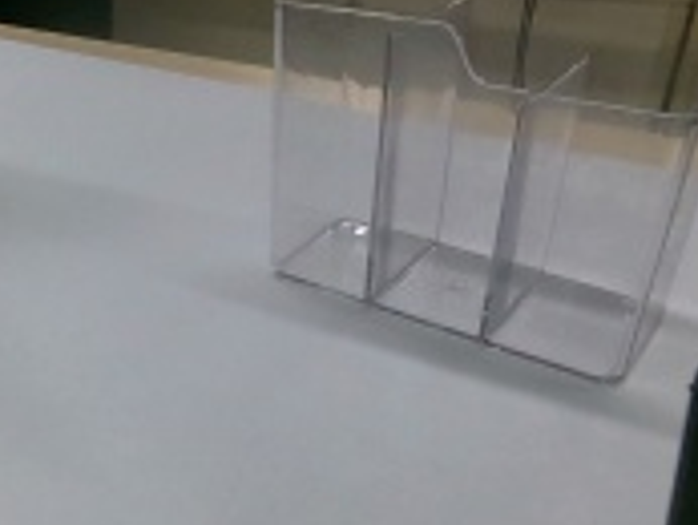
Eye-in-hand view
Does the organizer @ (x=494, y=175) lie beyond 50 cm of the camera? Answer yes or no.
No
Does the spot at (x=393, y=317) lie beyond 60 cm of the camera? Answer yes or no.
No
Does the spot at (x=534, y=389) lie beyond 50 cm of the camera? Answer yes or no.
No
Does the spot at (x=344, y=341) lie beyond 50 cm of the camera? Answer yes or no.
No
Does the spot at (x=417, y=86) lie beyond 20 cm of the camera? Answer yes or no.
Yes
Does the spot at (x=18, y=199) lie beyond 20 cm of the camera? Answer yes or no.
Yes
